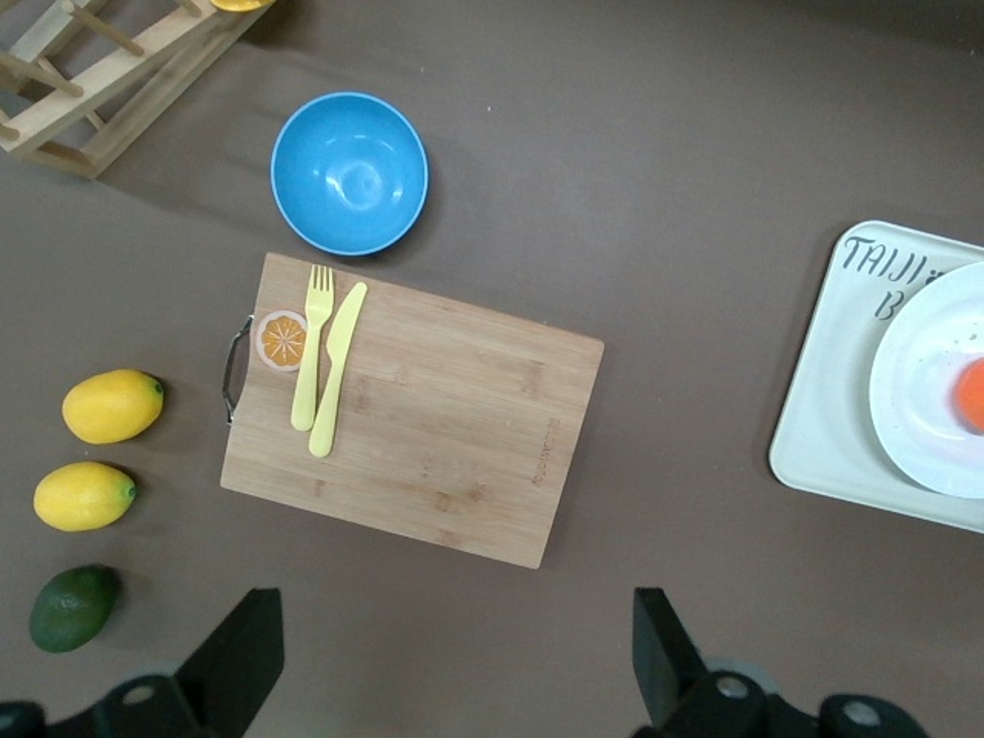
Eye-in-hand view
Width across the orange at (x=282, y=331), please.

~4.7cm

